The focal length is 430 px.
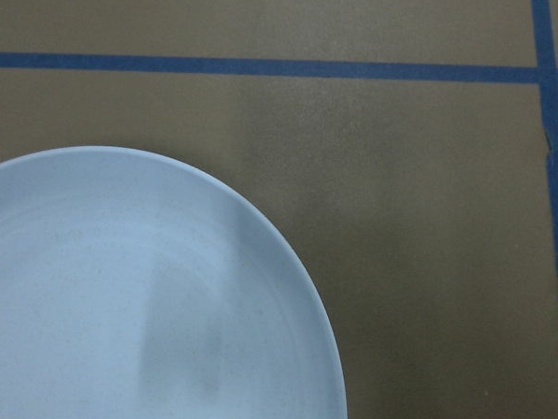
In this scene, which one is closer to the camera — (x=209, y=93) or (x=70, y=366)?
(x=70, y=366)

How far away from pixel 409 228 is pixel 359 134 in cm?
5.5

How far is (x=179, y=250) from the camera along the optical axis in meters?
0.21

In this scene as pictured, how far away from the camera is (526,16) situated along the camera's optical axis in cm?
23.8

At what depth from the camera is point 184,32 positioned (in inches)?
9.76

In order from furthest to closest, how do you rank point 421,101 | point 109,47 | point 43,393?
point 109,47 → point 421,101 → point 43,393

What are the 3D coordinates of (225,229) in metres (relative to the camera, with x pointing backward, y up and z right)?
(-0.199, -0.009, -0.025)

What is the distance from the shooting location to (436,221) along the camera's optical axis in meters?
0.21

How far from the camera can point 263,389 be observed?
0.19 m

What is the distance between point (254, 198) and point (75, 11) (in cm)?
16.0

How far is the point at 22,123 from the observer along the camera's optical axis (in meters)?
0.24

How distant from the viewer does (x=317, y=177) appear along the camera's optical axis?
22.1 centimetres

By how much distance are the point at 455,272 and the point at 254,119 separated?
127 mm

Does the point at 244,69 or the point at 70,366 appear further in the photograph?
the point at 244,69

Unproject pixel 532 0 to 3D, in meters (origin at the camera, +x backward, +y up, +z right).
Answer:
(-0.241, 0.118, 0.143)

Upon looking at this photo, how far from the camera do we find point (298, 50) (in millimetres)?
241

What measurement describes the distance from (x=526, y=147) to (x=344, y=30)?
11.5cm

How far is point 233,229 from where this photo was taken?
0.20 meters

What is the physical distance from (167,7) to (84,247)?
146mm

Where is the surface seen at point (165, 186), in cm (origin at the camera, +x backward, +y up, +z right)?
(-20.3, 1.1, -5.3)

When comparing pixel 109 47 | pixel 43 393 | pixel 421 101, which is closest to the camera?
pixel 43 393

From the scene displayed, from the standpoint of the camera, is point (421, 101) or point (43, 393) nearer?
point (43, 393)

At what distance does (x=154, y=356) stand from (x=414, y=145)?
0.16m
